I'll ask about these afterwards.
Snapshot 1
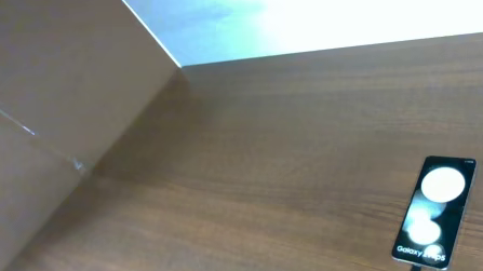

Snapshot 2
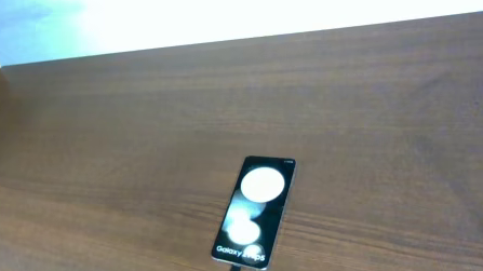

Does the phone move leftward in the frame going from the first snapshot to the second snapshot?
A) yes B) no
A

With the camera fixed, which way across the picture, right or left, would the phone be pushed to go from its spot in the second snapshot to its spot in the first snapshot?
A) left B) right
B

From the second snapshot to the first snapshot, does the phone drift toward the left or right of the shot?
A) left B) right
B

